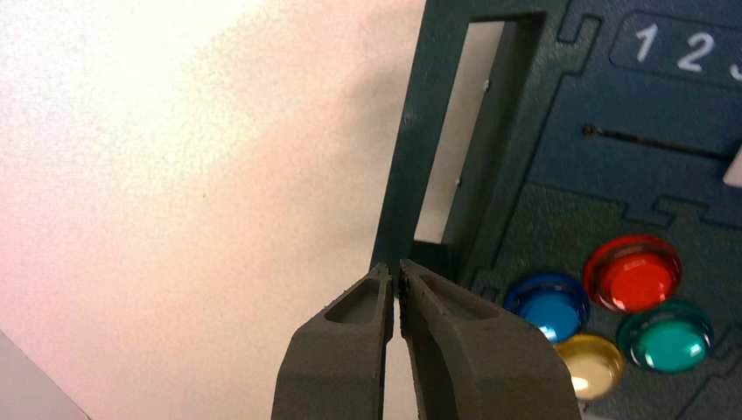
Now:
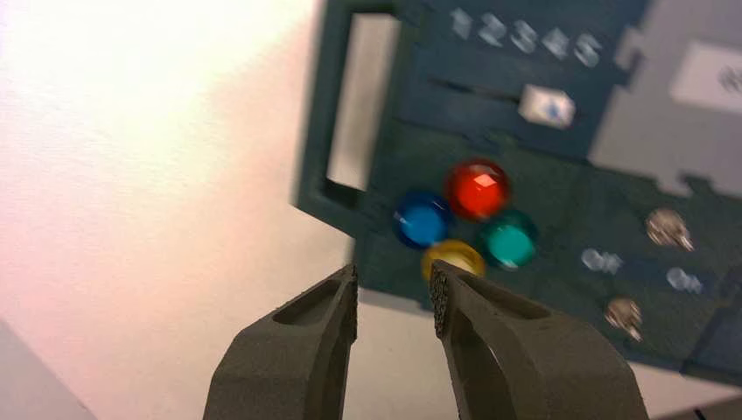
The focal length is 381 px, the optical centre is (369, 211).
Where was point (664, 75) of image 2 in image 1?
out of view
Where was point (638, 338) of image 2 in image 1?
out of view
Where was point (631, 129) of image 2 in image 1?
out of view
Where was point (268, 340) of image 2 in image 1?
on the gripper
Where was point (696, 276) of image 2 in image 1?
out of view
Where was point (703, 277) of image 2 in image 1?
out of view
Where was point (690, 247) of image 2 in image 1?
out of view
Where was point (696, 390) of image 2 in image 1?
out of view
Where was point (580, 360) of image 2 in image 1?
on the gripper
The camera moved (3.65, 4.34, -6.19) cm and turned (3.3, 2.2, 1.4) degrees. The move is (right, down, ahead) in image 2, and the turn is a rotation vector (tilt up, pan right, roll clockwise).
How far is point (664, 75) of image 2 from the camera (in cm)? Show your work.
In image 1: out of view, so can't triangulate
Depth ~ 18.4 cm
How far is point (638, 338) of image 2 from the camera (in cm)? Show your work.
In image 1: out of view, so can't triangulate
Depth ~ 23.3 cm
